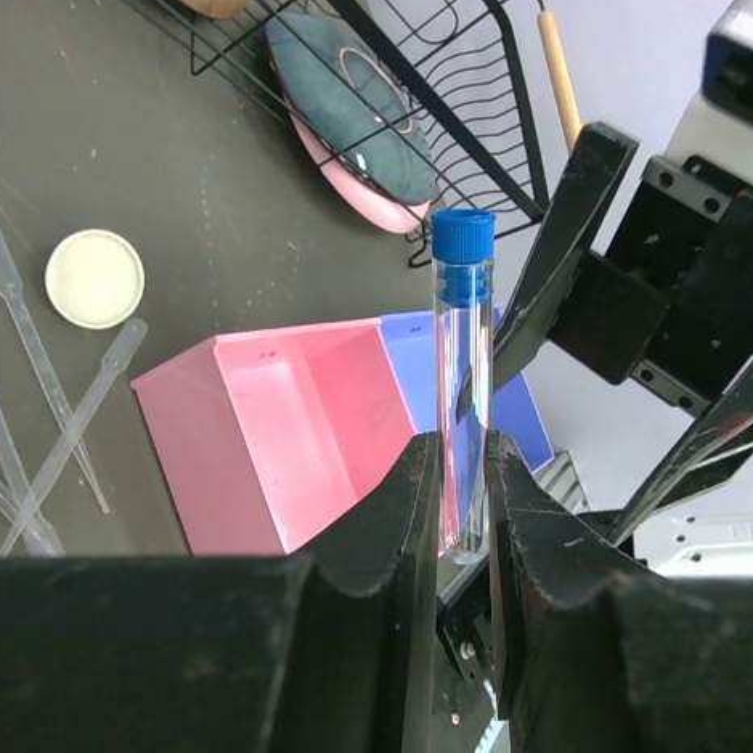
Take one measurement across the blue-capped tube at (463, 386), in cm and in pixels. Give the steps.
Physical size ≈ 1.2 cm
Edges: (435, 386), (490, 386)
Size in pixels = 490 - 435 = 55 px
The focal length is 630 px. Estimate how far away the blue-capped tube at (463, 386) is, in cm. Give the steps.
Depth = focal length × physical size / size in pixels = 630 × 1.2 / 55 = 13.7 cm
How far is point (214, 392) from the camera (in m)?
0.317
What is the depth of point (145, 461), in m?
0.340
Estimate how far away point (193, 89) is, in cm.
46.4
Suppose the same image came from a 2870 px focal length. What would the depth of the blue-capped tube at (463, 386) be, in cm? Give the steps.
Depth = focal length × physical size / size in pixels = 2870 × 1.2 / 55 = 62.6 cm
